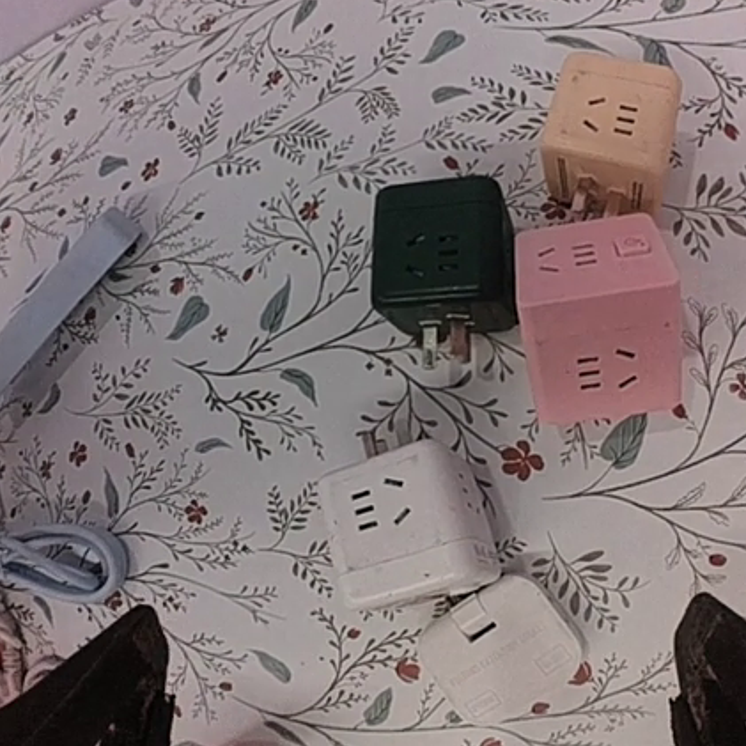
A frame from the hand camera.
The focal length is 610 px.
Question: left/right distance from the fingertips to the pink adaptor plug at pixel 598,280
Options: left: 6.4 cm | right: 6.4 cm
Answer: right: 6.4 cm

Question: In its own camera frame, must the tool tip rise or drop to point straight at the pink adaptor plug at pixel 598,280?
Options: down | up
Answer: up

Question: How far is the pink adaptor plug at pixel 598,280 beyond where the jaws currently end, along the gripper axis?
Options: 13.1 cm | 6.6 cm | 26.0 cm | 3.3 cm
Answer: 13.1 cm

